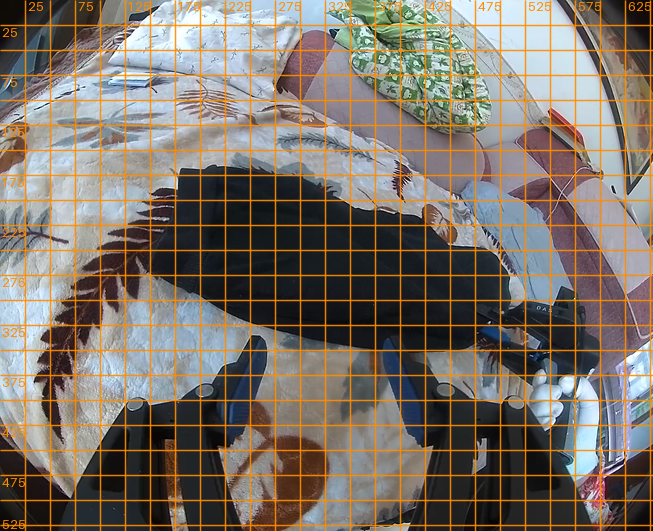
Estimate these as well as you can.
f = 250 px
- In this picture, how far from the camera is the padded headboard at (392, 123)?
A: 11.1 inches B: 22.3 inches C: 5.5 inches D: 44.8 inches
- B
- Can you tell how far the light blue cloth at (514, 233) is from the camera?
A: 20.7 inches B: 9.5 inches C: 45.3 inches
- A
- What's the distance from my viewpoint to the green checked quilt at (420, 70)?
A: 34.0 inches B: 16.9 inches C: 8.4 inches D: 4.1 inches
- B
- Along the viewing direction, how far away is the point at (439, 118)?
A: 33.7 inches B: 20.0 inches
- B
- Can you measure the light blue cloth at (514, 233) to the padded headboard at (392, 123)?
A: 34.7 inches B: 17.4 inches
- B
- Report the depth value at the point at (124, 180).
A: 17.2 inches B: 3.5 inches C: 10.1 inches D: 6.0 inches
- D
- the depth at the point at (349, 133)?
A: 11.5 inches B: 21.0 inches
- B
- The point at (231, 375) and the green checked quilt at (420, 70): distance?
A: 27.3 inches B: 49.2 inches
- A
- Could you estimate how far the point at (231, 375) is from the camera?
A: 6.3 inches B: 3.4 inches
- B
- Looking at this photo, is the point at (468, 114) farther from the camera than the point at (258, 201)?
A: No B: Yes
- B
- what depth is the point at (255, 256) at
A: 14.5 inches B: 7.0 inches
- B
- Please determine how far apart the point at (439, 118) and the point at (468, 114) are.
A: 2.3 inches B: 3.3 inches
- B
